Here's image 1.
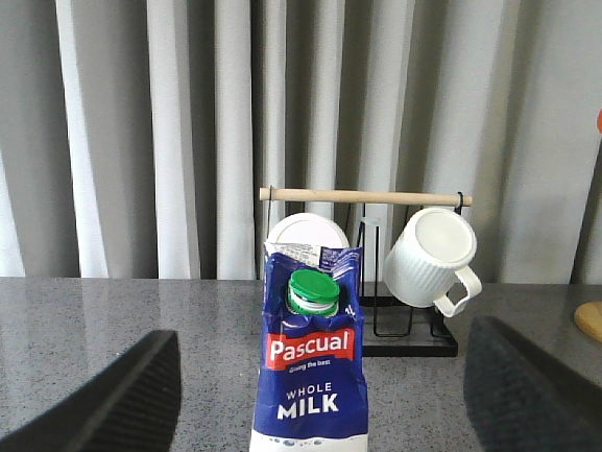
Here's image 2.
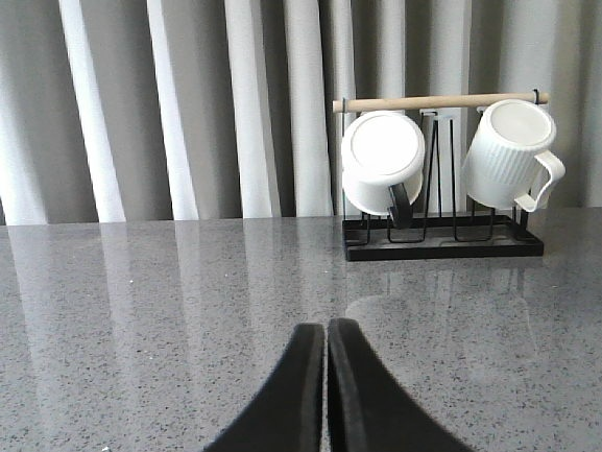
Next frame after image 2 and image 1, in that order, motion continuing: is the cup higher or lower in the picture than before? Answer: lower
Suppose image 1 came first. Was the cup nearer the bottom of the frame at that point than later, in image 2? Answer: yes
